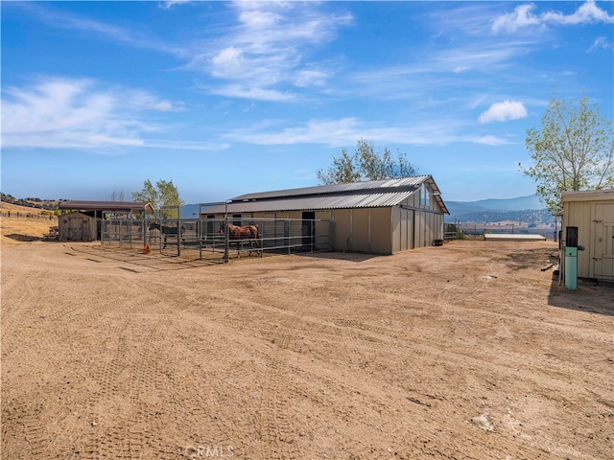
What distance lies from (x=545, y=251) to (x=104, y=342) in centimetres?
2390

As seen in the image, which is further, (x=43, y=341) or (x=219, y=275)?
(x=219, y=275)

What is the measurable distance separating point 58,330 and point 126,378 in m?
2.74

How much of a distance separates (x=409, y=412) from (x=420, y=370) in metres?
1.06

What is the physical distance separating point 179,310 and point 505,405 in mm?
6017

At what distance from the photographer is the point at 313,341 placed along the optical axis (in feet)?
17.5

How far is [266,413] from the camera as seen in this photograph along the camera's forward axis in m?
3.29

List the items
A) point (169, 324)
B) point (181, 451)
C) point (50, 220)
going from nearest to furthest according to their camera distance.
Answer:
point (181, 451) → point (169, 324) → point (50, 220)

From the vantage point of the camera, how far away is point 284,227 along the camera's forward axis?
74.0 ft

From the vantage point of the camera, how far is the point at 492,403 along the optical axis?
3.54 meters

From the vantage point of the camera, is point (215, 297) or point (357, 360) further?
point (215, 297)

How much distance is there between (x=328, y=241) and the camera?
2198 cm

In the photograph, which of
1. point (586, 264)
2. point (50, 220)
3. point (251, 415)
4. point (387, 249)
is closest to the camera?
point (251, 415)

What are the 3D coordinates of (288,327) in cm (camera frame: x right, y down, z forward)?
(-33, 172, 604)

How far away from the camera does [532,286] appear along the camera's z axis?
9953mm

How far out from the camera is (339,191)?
27219 mm

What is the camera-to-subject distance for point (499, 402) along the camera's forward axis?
3568 millimetres

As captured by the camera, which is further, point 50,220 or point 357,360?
point 50,220

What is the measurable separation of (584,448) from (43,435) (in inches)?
182

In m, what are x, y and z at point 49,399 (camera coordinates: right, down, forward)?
(-2.69, 1.77, 3.56)

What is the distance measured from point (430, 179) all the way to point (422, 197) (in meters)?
1.89

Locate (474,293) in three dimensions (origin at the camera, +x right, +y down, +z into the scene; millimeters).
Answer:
(4371, 1666, 8914)

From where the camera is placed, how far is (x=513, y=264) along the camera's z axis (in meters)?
14.7
